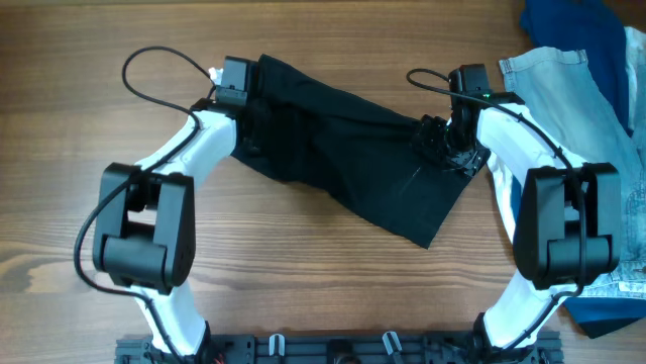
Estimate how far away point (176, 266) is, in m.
0.483
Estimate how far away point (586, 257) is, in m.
0.486
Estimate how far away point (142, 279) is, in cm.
49.4
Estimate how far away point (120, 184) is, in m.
0.478
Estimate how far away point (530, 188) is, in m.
0.490
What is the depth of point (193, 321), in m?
0.651
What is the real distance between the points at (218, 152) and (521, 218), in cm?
38.7
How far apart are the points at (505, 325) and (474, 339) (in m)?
0.082
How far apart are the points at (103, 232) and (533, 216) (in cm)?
45.3
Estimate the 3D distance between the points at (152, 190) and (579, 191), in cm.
47.5
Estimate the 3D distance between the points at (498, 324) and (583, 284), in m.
0.168
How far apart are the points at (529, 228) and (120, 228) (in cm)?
43.5
